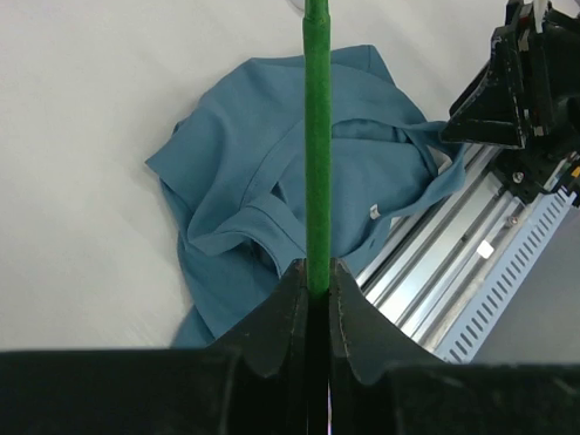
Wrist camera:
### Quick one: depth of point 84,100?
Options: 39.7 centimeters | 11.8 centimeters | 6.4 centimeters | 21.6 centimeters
39.7 centimeters

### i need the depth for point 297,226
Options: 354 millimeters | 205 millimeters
354 millimeters

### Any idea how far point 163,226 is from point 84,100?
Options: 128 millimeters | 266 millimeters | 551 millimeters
128 millimeters

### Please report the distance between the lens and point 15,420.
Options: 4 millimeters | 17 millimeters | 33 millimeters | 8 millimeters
33 millimeters

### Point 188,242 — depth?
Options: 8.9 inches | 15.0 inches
15.0 inches

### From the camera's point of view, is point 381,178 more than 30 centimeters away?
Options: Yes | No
Yes

